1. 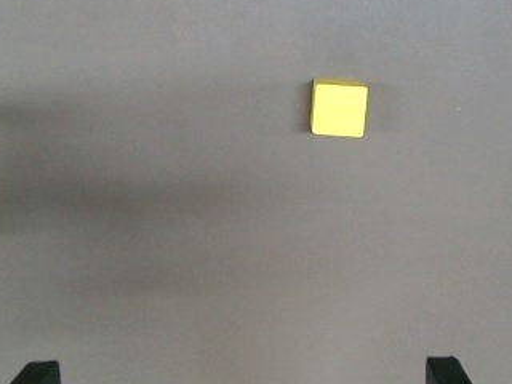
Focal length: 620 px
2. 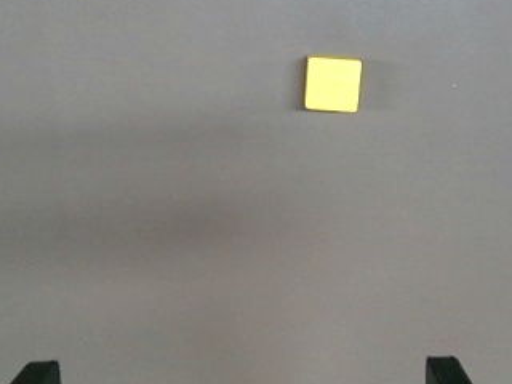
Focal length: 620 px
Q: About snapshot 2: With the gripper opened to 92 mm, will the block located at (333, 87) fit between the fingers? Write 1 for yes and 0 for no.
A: 1
